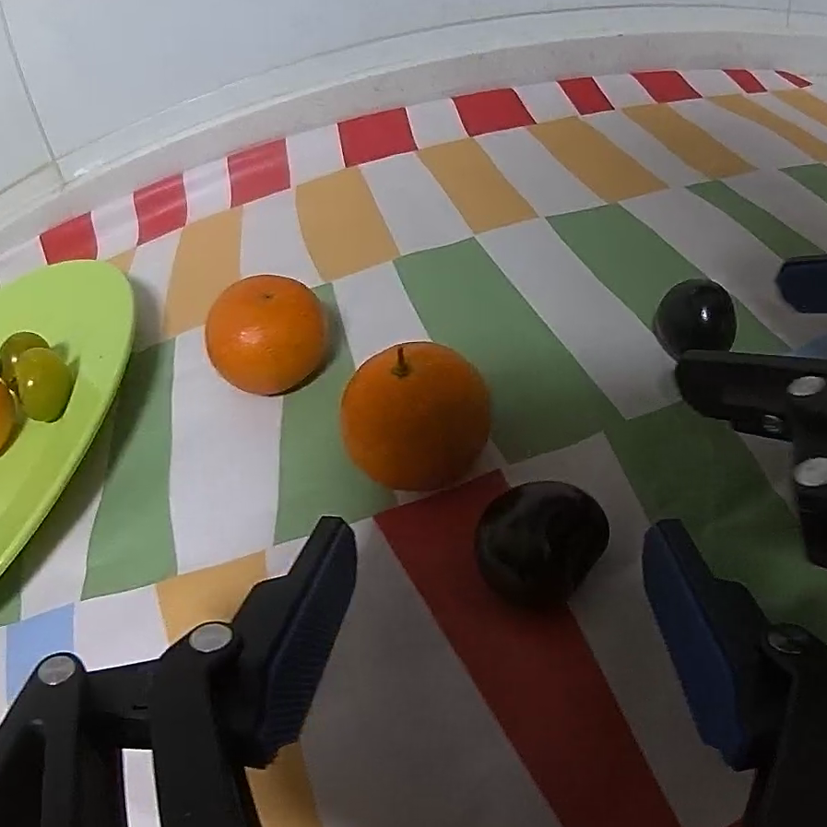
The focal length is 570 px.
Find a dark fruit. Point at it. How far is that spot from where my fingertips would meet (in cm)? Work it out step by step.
Where the fingertips would meet: at (497, 531), depth ≈ 13.1 cm
Dark fruit: at (543, 533), depth ≈ 11.5 cm
Ahead = object depth − fingertip depth = 11.5 − 13.1 = -1.6 cm
Right of the fingertips ≈ 1.0 cm
Down from the fingertips ≈ -0.4 cm
Total distance = √(ahead² + right² + down²) = √((-1.6)² + 1.0² + (-0.4)²) = 1.9 cm
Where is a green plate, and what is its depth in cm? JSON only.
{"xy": [82, 296], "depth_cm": 21.6}
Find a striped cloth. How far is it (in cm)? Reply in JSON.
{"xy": [497, 779], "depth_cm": 9.9}
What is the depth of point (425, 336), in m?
0.196
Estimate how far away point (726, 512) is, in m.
0.139
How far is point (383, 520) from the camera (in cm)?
14.7
